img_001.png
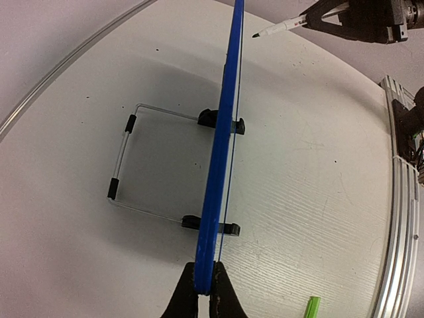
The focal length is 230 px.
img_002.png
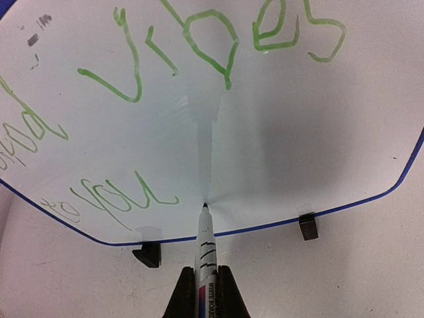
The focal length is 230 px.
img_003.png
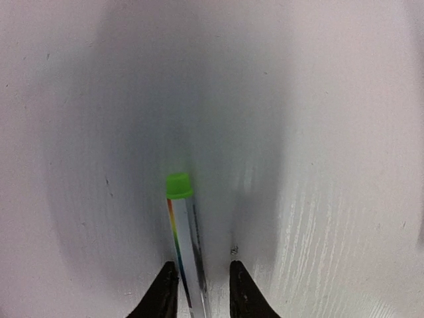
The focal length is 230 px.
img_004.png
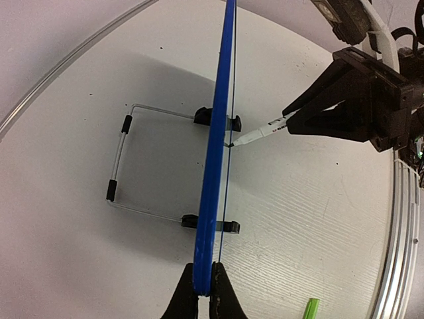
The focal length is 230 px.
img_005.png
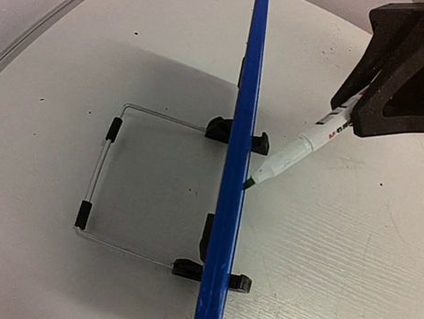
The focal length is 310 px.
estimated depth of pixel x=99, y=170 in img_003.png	3.5in
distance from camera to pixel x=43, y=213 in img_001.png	10.1in
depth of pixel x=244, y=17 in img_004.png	20.7in
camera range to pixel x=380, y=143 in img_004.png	6.1in
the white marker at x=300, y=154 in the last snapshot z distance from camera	5.1in
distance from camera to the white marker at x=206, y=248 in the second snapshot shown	4.0in
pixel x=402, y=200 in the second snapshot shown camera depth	6.3in
